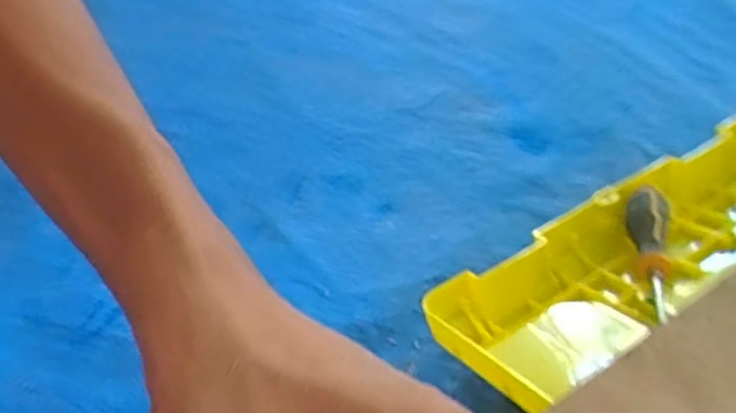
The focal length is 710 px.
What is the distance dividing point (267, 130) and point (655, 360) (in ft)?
1.662

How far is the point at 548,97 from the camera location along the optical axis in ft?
2.662

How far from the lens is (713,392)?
0.354 m

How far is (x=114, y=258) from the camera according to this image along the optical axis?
0.688 ft

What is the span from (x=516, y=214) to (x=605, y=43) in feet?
1.102

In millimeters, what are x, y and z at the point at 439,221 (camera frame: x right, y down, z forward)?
(67, 14, 663)

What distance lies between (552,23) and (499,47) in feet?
0.308

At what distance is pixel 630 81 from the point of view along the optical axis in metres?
0.848

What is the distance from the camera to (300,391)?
0.588 ft

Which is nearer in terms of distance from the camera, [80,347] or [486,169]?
[80,347]

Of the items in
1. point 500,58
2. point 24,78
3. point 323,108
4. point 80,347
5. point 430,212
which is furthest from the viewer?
point 500,58

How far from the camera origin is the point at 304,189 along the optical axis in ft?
2.331

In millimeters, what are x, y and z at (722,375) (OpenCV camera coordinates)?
(177, 85, 357)

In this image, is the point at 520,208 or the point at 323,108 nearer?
the point at 520,208

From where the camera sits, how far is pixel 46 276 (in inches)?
24.30

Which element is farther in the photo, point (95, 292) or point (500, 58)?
point (500, 58)

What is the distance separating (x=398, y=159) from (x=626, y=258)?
24.1 centimetres

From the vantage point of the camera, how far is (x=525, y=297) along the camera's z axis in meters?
0.558

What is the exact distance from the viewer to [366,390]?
0.184m

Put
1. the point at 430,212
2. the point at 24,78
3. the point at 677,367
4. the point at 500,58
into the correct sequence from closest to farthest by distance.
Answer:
1. the point at 24,78
2. the point at 677,367
3. the point at 430,212
4. the point at 500,58

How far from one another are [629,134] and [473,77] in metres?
0.184

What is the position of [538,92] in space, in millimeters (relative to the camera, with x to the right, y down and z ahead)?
(194, -130, 815)

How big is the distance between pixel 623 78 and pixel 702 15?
0.744ft
